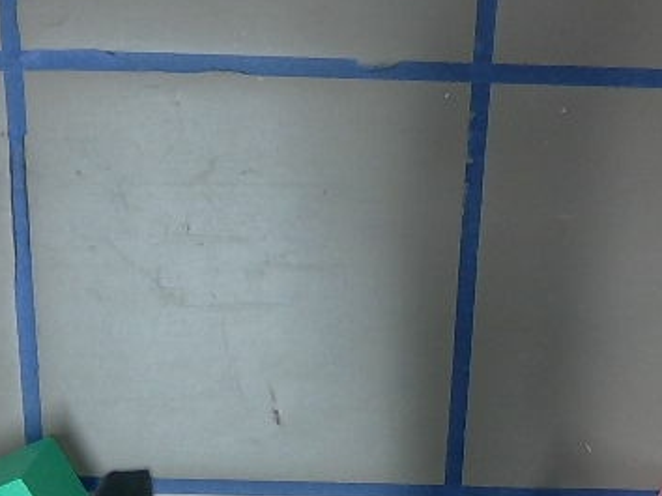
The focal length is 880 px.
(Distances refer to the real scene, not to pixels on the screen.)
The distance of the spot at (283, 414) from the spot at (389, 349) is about 0.072 metres.
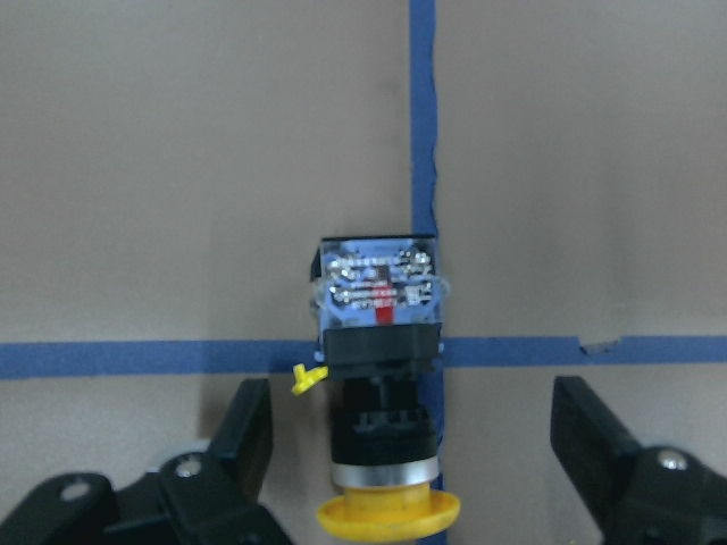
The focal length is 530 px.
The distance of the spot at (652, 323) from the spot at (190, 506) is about 0.168 metres.
